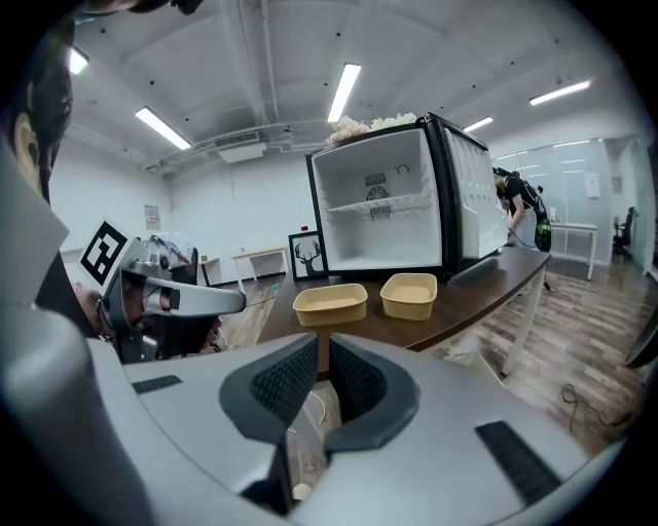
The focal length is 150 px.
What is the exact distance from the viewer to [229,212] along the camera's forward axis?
323.4 cm

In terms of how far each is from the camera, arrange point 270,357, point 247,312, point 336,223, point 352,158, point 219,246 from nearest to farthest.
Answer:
1. point 270,357
2. point 352,158
3. point 336,223
4. point 247,312
5. point 219,246

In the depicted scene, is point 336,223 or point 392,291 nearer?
point 392,291

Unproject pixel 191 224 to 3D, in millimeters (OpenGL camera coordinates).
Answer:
(-3311, 822, -3095)

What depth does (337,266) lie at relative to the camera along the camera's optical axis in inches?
22.74

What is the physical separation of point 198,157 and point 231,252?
2.61 m

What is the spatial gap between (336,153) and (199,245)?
4.15 m

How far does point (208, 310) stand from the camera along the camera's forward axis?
0.13 meters

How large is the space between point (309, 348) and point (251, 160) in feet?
13.84

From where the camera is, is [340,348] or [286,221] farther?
[286,221]

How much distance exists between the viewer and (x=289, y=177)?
3.31 m

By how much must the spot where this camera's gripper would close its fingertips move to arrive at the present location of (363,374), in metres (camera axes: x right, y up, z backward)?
(0.027, -0.010, 0.035)

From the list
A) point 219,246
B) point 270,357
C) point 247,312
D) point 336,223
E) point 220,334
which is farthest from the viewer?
point 219,246

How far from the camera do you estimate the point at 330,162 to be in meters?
0.54

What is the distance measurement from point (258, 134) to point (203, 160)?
1.77m

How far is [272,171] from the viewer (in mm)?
3240

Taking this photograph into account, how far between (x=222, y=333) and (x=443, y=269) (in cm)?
212.4

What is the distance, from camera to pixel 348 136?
1.434ft

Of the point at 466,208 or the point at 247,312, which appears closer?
the point at 466,208

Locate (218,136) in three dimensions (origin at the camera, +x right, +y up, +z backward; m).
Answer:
(-2.051, 2.324, -2.153)

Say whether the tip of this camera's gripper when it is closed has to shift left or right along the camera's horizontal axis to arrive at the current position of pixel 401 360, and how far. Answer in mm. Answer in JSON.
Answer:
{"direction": "right", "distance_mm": 46}

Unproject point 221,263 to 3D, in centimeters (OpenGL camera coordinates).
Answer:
(-253.0, -13.9, -336.0)

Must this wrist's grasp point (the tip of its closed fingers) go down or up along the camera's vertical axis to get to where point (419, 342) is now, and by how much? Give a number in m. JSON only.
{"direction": "down", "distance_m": 0.088}

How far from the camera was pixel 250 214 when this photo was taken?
3314 mm

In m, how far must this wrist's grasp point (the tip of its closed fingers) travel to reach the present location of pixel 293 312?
0.31

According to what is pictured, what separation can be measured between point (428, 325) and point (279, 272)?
366.2 centimetres

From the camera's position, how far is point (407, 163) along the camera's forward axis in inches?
21.25
